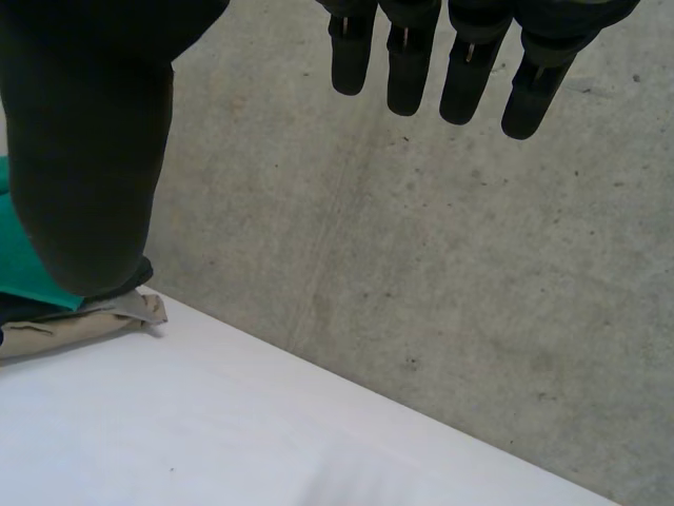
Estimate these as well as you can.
Point (627,431) sits 24.0 inches from the camera.
Point (325,363) lies at a distance from point (372,323) of about 4.5 inches.
The camera is separated from point (372,323) by 28.4 inches.
The z-distance from the camera to point (329,193) is 29.1 inches.
